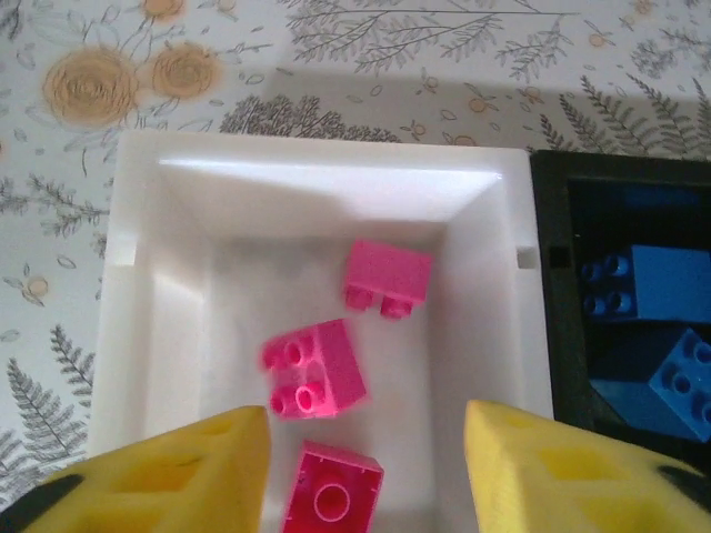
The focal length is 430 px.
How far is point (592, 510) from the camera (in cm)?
5.8
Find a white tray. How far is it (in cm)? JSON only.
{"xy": [233, 228], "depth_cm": 17.7}
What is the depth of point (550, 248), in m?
0.129
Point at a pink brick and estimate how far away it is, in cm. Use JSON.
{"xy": [391, 272], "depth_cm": 16.7}
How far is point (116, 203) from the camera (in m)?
0.115
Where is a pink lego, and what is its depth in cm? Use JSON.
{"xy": [337, 488], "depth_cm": 15.9}
